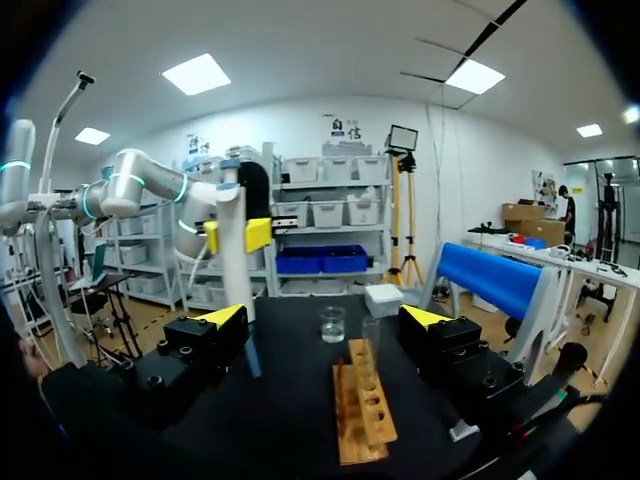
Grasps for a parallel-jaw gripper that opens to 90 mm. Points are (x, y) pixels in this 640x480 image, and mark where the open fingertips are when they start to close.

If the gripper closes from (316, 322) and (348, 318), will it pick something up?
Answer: Yes

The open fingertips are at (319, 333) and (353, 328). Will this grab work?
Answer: No

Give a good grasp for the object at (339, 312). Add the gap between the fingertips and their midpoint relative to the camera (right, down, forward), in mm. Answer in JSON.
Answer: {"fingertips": [[318, 322], [348, 320]], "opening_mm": 81, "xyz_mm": [24, 231, 520]}

